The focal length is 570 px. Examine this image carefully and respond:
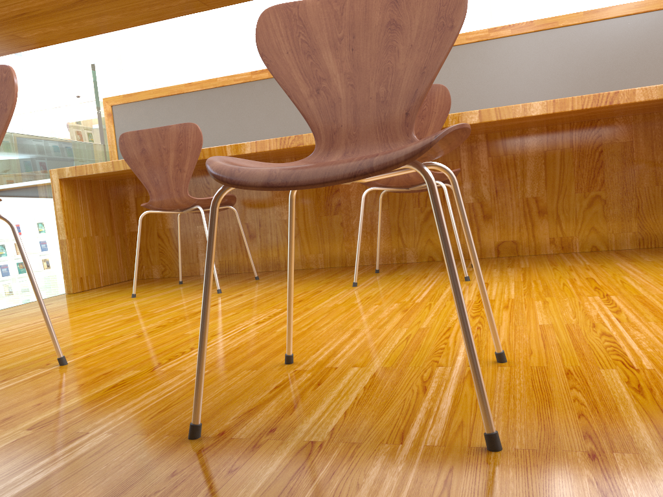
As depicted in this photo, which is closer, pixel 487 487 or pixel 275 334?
pixel 487 487

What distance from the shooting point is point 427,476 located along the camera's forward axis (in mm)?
630

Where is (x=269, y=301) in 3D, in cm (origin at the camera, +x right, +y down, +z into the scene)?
(-21, 18, 197)

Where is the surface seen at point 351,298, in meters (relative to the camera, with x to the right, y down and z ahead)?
(0.07, 0.16, 1.86)

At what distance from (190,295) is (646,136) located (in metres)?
1.98

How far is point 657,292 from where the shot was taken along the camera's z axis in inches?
58.9

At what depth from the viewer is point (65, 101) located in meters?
10.9

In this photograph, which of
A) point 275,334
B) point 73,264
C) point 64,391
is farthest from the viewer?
point 73,264

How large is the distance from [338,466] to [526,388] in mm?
354

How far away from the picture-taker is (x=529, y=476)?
0.61 metres

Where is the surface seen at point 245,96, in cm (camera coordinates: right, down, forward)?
(-44, -78, 295)

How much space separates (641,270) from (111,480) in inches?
68.2

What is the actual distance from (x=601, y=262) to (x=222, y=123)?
1928 millimetres

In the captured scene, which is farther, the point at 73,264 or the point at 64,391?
the point at 73,264

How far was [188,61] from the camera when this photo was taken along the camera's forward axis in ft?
36.0

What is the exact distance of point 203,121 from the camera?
3.03 metres

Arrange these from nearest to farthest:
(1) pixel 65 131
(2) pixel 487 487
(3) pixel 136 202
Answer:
(2) pixel 487 487 < (3) pixel 136 202 < (1) pixel 65 131

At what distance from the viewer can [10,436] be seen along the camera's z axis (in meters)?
0.88

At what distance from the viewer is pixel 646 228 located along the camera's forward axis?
2.41m

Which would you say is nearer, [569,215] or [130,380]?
[130,380]

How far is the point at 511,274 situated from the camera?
2.06 m

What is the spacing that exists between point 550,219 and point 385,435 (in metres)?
2.01

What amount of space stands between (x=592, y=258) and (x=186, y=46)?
33.5ft
